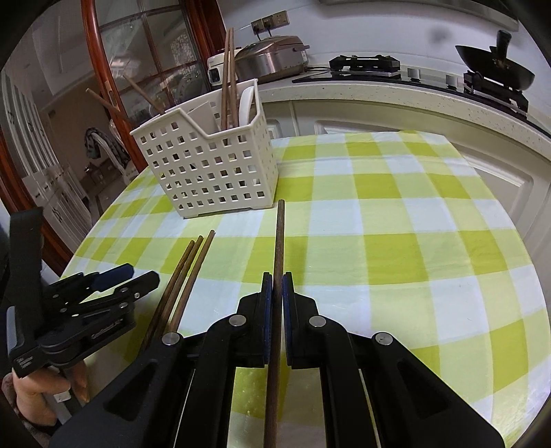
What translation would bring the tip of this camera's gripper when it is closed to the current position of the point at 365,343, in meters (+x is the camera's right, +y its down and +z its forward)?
(0.033, 0.008, -0.062)

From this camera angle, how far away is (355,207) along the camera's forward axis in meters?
0.228

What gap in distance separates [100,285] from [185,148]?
0.577 ft

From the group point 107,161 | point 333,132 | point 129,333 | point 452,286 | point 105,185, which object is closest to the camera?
point 452,286

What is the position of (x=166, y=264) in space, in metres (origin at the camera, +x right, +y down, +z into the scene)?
(-0.134, 0.044, 0.231)

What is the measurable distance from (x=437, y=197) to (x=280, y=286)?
230 mm

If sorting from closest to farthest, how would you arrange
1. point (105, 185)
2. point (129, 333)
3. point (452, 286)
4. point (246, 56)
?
point (452, 286), point (129, 333), point (246, 56), point (105, 185)

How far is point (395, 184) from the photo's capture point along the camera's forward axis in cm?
24.3

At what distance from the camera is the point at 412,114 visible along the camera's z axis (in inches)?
13.21

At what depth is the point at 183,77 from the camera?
1.017m

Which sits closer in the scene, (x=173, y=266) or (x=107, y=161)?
(x=173, y=266)

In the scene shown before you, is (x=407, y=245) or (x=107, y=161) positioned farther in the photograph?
(x=107, y=161)

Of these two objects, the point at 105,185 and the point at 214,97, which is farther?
the point at 105,185

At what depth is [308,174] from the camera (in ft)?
0.978

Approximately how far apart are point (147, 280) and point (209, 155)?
0.142 m

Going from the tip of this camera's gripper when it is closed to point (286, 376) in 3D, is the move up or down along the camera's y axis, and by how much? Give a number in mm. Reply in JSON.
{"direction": "down", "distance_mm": 68}

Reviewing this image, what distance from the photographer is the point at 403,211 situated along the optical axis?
0.208 m

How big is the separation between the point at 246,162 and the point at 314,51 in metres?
1.036

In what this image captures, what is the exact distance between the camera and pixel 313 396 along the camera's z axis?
10.8 centimetres

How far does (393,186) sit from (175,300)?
285 millimetres

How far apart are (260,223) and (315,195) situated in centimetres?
7.7

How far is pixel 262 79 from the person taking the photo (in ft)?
2.341

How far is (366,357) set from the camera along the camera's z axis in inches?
2.47

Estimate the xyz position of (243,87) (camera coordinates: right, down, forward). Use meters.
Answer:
(-0.041, -0.172, 0.217)

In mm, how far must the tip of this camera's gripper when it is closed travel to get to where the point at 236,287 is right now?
73

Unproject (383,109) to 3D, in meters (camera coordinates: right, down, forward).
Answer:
(0.234, -0.262, 0.373)

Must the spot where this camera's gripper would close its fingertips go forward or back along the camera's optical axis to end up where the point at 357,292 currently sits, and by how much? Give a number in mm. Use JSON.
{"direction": "forward", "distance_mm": 29}
